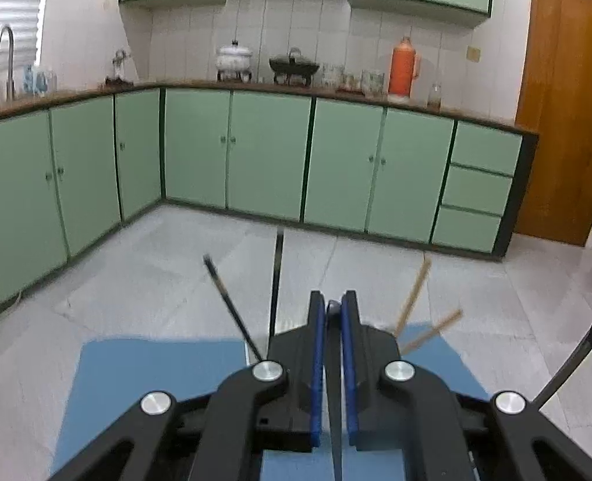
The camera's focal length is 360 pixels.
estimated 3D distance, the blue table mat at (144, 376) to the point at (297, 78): 194 cm
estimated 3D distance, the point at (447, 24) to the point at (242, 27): 140 cm
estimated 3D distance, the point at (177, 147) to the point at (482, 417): 224 cm
